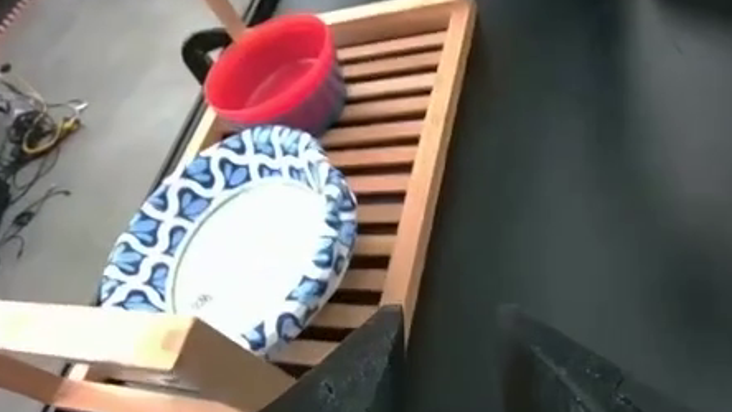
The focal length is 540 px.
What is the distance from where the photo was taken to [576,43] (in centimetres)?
41.5

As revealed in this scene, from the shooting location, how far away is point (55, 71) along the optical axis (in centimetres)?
316.4

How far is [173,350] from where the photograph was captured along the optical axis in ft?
0.558

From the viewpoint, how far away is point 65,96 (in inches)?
115.33

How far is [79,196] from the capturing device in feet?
7.536

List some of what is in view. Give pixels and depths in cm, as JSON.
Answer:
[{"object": "red bowl", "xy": [274, 68], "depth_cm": 51.3}]

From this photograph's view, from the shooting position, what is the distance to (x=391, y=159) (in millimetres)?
415

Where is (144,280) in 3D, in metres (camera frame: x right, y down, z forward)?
(-0.154, 0.053, 0.380)

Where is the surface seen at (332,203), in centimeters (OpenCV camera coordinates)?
(-2.0, -0.1, 32.9)

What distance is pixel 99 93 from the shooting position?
9.198ft

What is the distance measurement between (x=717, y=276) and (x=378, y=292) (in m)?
0.201

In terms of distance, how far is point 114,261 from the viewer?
377mm

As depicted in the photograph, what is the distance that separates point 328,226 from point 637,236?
18.3 centimetres

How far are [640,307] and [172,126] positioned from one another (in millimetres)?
2301

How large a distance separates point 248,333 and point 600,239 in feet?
0.704

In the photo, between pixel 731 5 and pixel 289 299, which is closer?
pixel 289 299

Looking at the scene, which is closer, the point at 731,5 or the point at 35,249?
the point at 731,5

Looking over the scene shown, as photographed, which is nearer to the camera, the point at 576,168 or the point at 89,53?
the point at 576,168
